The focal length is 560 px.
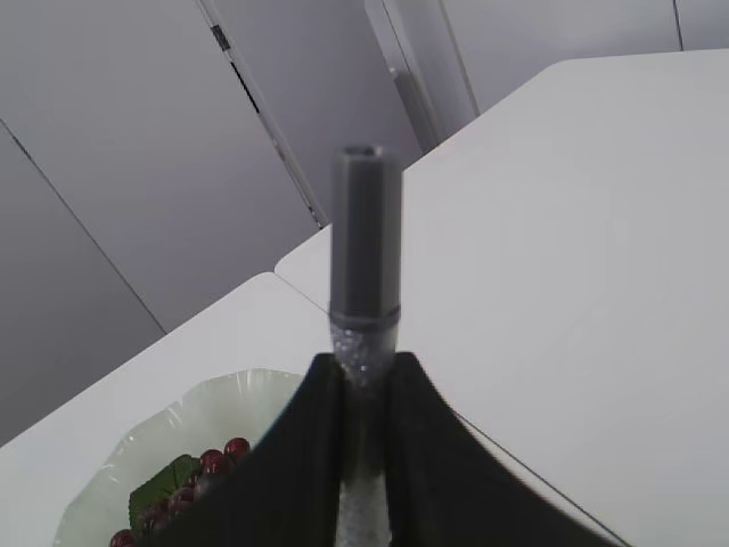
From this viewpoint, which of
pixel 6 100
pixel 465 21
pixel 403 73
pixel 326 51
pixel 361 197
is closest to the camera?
pixel 361 197

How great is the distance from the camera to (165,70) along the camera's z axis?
3.474ft

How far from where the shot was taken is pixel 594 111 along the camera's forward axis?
0.744 metres

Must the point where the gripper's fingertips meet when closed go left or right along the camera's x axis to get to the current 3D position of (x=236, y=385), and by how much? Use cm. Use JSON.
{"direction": "left", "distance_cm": 11.0}

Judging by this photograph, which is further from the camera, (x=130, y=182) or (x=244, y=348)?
(x=130, y=182)

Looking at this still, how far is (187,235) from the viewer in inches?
46.31

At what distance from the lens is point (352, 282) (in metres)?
0.098

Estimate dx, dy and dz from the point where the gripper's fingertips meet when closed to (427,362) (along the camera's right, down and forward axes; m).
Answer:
(0.053, 0.069, 0.356)

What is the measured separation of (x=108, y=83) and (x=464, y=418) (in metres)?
0.937

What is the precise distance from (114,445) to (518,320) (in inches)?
16.77

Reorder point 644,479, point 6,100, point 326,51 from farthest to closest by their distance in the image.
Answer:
1. point 326,51
2. point 6,100
3. point 644,479

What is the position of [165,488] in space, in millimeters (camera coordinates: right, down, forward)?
(-143, 167, 399)

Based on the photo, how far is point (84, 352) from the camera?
1183mm

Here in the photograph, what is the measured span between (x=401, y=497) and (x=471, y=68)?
1.191 m

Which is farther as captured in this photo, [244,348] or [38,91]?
[38,91]

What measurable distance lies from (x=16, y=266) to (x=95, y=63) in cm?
41.6

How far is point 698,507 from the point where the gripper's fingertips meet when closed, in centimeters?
26.8

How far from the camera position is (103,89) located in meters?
1.037

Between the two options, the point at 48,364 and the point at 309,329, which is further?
the point at 48,364

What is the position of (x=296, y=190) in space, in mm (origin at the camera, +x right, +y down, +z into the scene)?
(-155, -136, 1229)

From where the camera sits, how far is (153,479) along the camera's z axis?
0.401 metres

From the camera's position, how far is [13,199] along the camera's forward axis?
1052 mm

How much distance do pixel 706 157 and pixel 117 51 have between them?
954mm

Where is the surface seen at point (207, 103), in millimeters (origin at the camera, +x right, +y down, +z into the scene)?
(-313, -294, 1103)

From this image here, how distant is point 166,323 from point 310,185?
43.7 centimetres

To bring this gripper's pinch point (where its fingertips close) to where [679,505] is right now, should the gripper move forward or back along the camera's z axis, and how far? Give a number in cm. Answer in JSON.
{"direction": "forward", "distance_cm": 17.8}

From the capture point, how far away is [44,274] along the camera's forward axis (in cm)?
110.9
